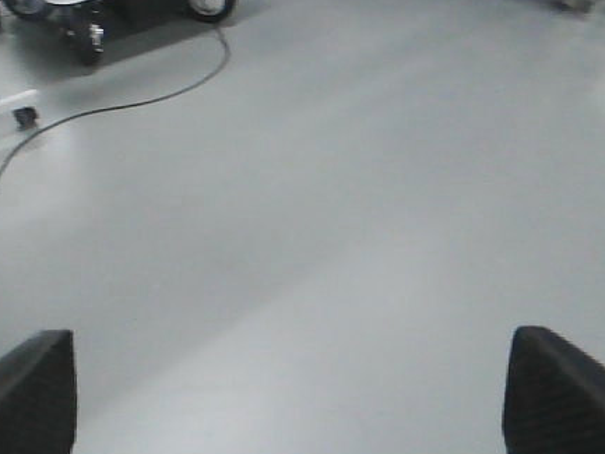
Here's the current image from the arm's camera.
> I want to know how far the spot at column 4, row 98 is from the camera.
1.99 metres
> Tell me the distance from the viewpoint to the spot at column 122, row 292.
1.45 metres
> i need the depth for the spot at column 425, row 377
1.34 metres
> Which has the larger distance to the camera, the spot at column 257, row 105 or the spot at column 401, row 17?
the spot at column 401, row 17
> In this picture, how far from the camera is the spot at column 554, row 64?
2.35 metres
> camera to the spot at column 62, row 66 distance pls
2.15 metres
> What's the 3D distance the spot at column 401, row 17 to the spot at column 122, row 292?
1.63 metres
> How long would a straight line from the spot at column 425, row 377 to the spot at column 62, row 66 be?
1.50 metres
